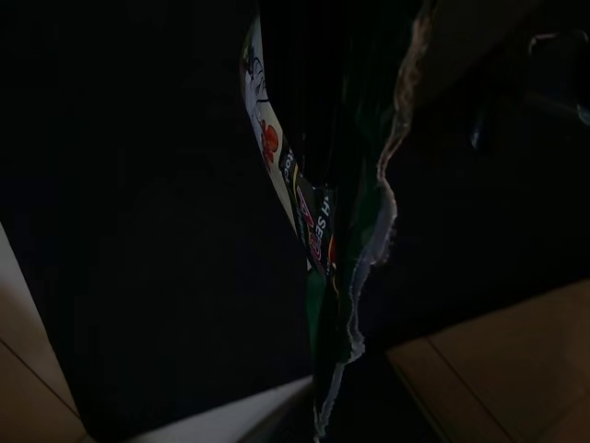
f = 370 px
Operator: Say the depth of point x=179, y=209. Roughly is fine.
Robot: The depth of point x=179, y=209 is 65 cm.
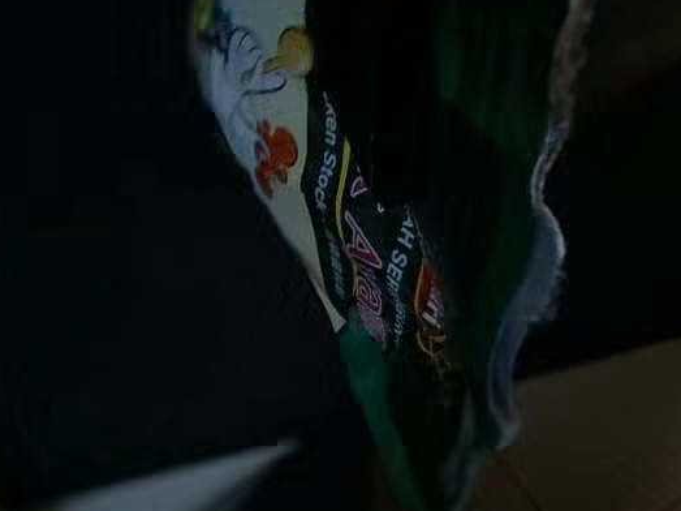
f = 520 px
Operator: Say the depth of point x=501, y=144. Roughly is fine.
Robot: The depth of point x=501, y=144 is 7 cm.
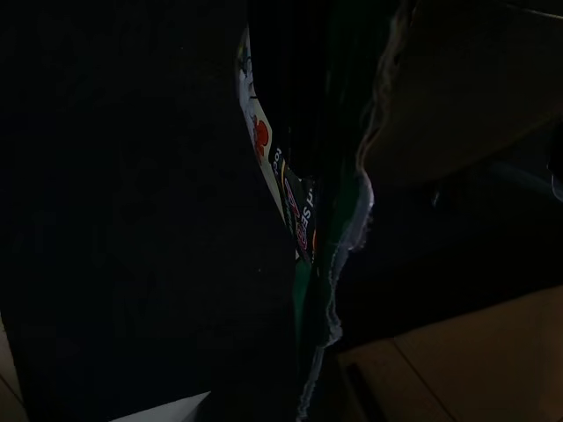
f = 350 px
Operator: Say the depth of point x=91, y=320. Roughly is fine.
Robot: The depth of point x=91, y=320 is 63 cm.
